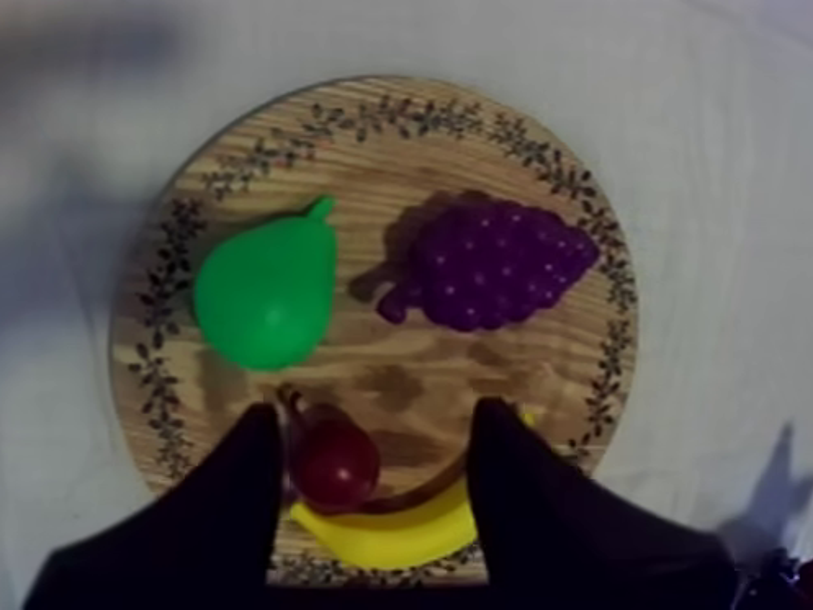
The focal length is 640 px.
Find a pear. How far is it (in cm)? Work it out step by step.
Position in the image: (262, 293)
Endpoints: (201, 328), (334, 269)
Span in the image = sqrt((334 - 201)^2 + (328 - 269)^2) = 145 px
Real span: about 7.2 cm
Distance = focal length * real span / span in the image = 640 * 7.2 / 145 = 31.8 cm
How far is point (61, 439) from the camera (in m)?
0.335
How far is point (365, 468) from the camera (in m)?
0.342
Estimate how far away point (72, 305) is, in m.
0.325
